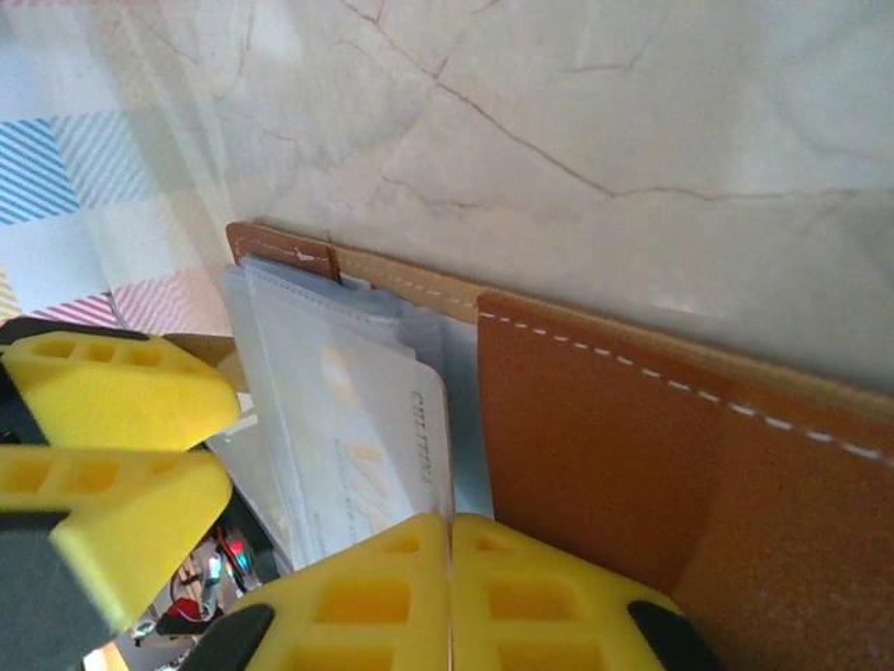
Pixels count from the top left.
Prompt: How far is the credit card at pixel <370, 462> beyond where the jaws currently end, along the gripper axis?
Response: approx. 1.7 centimeters

